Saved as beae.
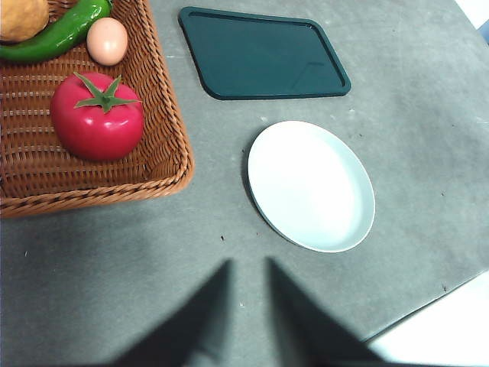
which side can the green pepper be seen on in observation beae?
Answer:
left
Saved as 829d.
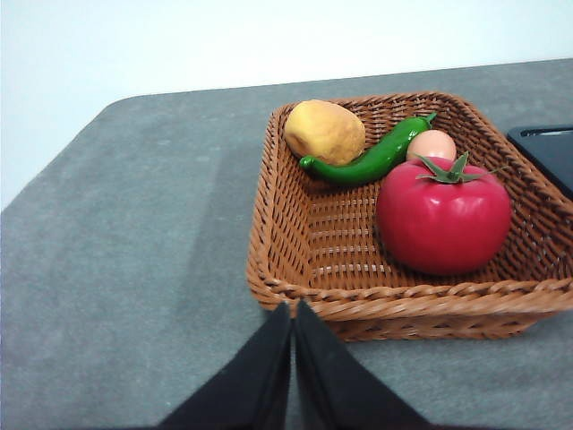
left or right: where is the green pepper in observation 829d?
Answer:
right
